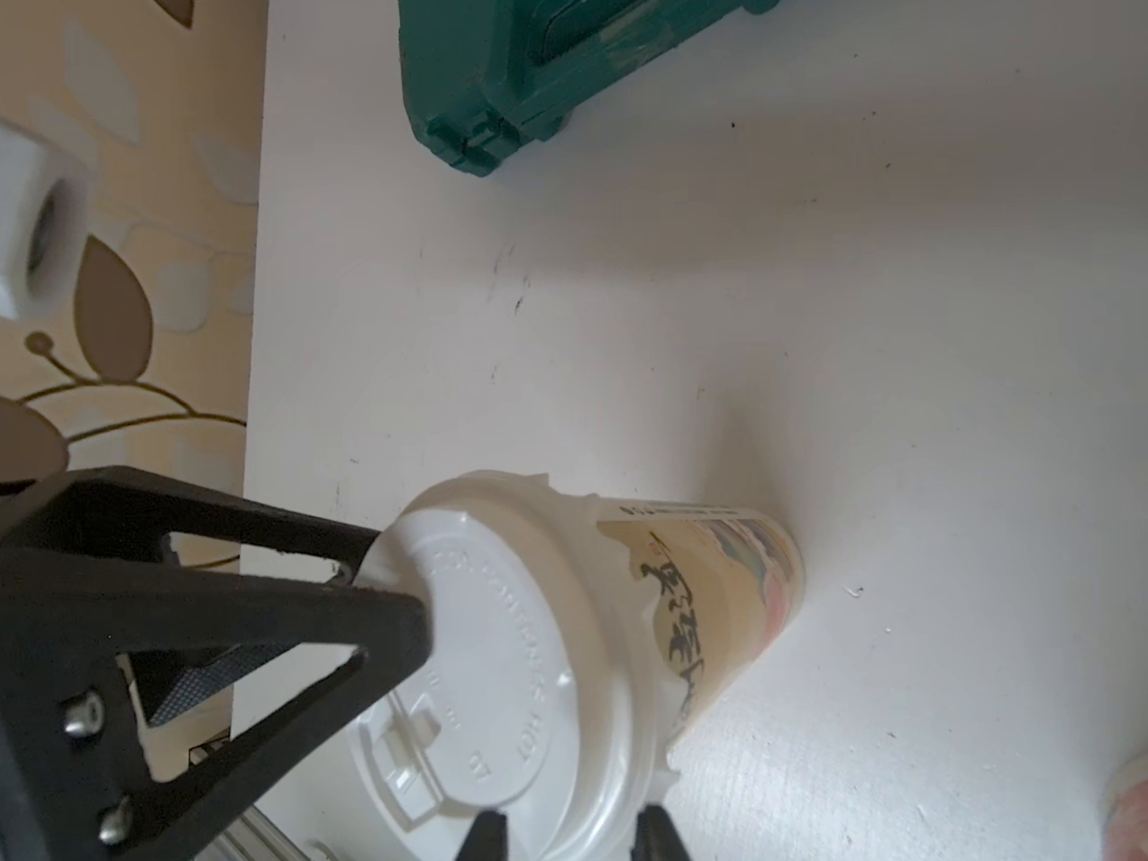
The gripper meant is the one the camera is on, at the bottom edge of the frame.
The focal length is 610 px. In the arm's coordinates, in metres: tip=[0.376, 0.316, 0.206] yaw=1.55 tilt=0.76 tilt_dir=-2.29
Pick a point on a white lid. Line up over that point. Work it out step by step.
White lid: pixel (486, 663)
Going straight down, the gripper lands at: (659, 770)
Error right in the picture ≈ -0.038 m
Error up in the picture ≈ 0.016 m
Picture right, in the arm's axes = (cos(yaw), sin(yaw)) = (cos(1.55), sin(1.55)) = (0.021, 1.000)
Picture up, in the arm's axes = (-sin(yaw), cos(yaw)) = (-1.000, 0.021)
Move = error right * picture right + error up * picture up = -0.038 * (0.021, 1.000) + 0.016 * (-1.000, 0.021) = (-0.017, -0.038) m
Goal = tip + move = (0.376, 0.316) + (-0.017, -0.038) = (0.359, 0.278) m
Distance to move = sqrt((-0.017)^2 + (-0.038)^2) = 0.042 m
Lined up to begin with (within 0.02 m)? 0.042 >= 0.02, so no
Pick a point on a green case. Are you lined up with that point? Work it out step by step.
Green case: pixel (569, 56)
Going straight down, the gripper lands at: (659, 770)
Error right in the picture ≈ -0.112 m
Error up in the picture ≈ 0.246 m
Picture right, in the arm's axes = (cos(yaw), sin(yaw)) = (cos(1.55), sin(1.55)) = (0.021, 1.000)
Picture up, in the arm's axes = (-sin(yaw), cos(yaw)) = (-1.000, 0.021)
Move = error right * picture right + error up * picture up = -0.112 * (0.021, 1.000) + 0.246 * (-1.000, 0.021) = (-0.248, -0.107) m
Goal = tip + move = (0.376, 0.316) + (-0.248, -0.107) = (0.128, 0.209) m
Distance to move = sqrt((-0.248)^2 + (-0.107)^2) = 0.270 m
Lined up (within 0.02 m)? 0.270 >= 0.02, so no
